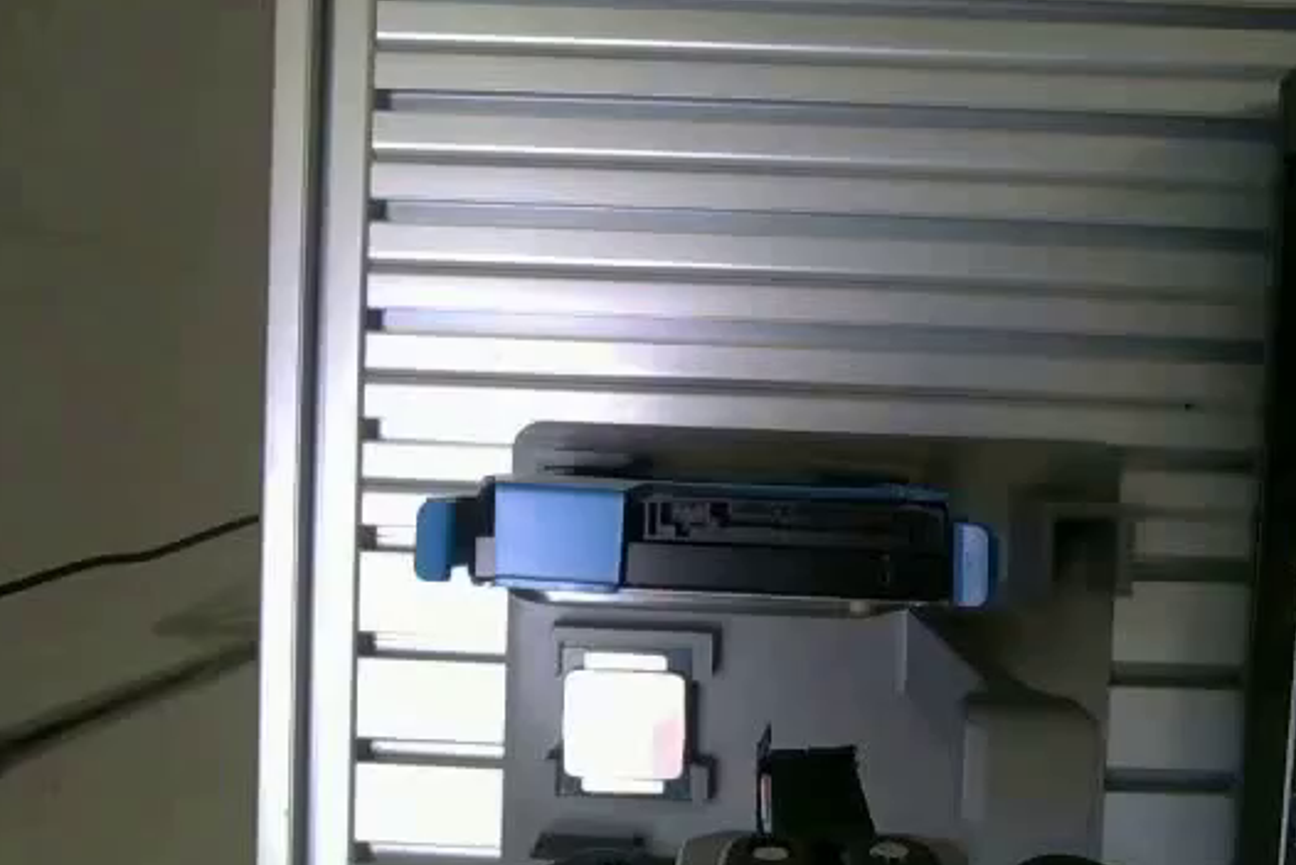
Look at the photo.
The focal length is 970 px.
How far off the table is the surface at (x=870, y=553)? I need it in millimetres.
153 mm
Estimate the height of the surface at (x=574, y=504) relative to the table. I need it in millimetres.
158 mm
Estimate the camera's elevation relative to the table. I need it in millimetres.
351 mm
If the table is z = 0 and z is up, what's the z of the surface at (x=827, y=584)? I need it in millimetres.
153 mm
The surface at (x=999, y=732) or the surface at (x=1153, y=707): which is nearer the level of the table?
the surface at (x=1153, y=707)
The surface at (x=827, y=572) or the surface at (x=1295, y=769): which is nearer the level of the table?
the surface at (x=1295, y=769)
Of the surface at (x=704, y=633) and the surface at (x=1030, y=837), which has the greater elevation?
the surface at (x=1030, y=837)
